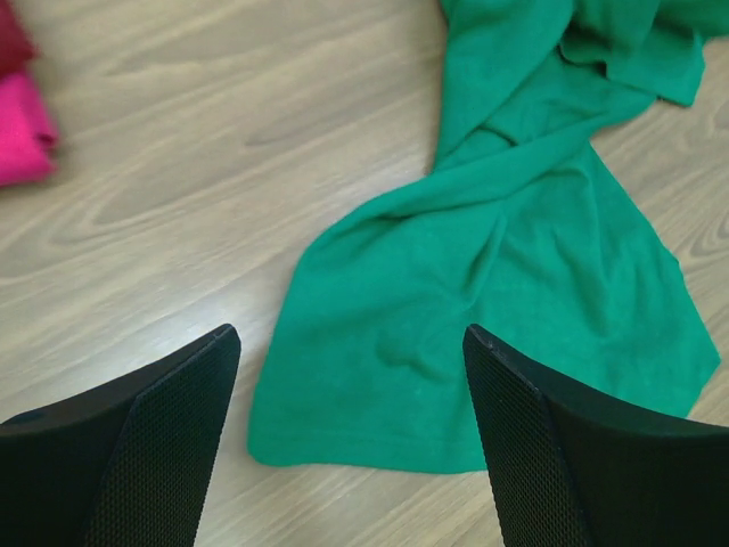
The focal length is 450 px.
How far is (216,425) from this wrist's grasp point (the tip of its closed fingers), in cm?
4.9

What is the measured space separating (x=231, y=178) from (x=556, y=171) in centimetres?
21.2

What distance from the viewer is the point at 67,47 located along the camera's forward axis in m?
0.26

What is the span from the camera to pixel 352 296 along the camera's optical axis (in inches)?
10.26

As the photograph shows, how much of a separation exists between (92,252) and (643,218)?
1.145 ft

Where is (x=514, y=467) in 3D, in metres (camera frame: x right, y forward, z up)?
(0.034, 0.102, -0.043)

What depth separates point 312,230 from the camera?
26.7 cm

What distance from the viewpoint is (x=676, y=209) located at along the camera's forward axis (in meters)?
0.32

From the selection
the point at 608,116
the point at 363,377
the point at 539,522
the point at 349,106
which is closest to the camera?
the point at 539,522

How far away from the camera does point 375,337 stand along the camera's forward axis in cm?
25.7

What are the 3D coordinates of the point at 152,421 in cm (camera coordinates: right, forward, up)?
(-4.5, 9.2, -3.0)

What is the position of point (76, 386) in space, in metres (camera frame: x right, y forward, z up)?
(-0.152, 0.230, -0.056)

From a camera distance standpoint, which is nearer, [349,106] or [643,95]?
[349,106]

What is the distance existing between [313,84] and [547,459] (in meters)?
0.26

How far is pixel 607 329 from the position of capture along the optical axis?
0.956ft

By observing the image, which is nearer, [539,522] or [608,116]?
[539,522]

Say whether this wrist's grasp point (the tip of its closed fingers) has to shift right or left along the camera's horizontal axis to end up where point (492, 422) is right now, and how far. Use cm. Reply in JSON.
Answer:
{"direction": "right", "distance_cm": 4.0}

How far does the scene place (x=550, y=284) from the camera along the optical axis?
0.947ft

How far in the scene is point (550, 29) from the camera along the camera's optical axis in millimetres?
296

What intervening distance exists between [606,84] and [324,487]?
33.3 centimetres

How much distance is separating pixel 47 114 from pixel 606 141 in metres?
0.36

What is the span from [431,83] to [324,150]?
0.09 metres

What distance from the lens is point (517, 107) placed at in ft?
0.99

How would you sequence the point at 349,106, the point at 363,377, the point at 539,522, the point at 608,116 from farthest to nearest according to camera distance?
1. the point at 608,116
2. the point at 349,106
3. the point at 363,377
4. the point at 539,522

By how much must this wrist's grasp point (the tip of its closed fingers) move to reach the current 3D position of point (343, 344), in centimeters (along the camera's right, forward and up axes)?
(-0.7, 10.5, -1.9)

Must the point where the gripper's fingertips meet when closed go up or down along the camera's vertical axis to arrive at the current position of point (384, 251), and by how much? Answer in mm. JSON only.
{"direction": "up", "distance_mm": 35}

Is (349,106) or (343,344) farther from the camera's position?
(349,106)
